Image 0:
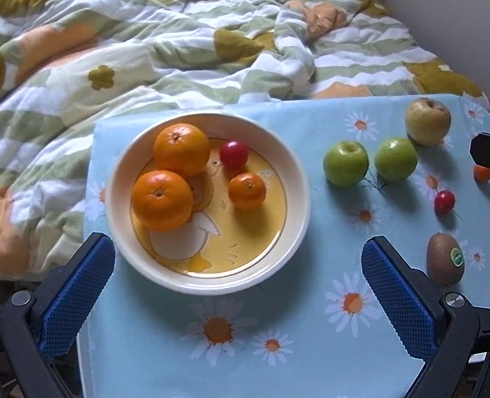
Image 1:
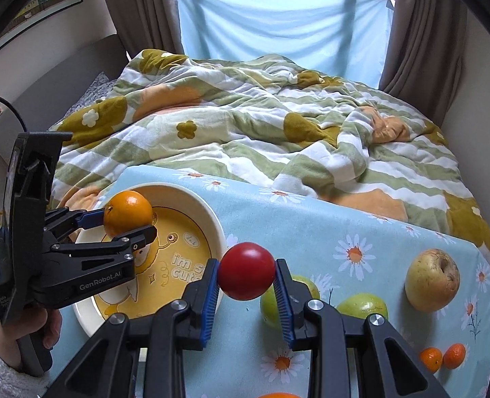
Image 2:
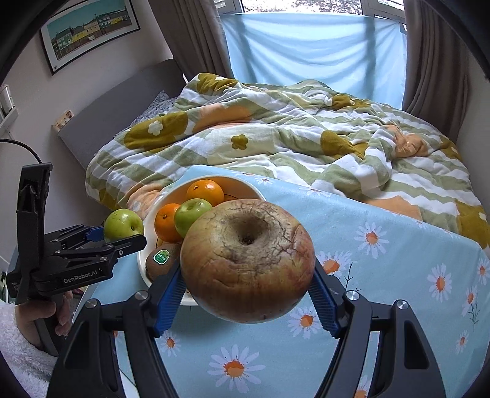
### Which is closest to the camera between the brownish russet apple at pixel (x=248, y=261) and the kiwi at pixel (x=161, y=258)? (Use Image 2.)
the brownish russet apple

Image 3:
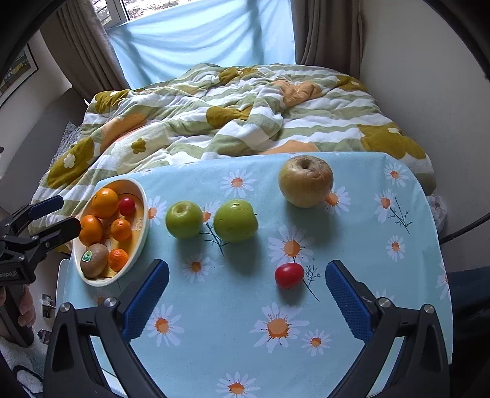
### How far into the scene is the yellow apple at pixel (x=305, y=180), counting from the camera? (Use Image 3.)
20.8 centimetres

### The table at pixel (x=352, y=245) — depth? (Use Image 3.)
22.2 centimetres

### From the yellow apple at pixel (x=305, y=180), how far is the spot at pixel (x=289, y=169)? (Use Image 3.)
2.5 centimetres

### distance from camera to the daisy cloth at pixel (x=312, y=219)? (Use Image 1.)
23.7 centimetres

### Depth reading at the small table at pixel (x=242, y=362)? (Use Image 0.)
23.8 centimetres

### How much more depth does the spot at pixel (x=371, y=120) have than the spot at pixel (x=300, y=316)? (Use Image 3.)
33.1 centimetres

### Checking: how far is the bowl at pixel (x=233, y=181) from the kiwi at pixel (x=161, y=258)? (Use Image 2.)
15.3 centimetres

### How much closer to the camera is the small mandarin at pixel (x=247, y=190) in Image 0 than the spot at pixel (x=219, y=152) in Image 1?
28.1 centimetres

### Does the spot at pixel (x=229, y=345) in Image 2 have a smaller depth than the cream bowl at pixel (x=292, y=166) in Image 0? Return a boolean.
true

